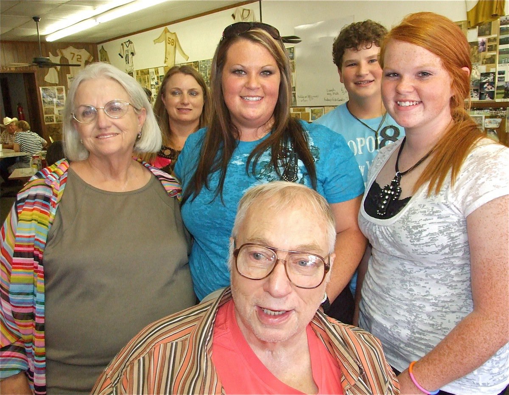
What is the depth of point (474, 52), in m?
4.195
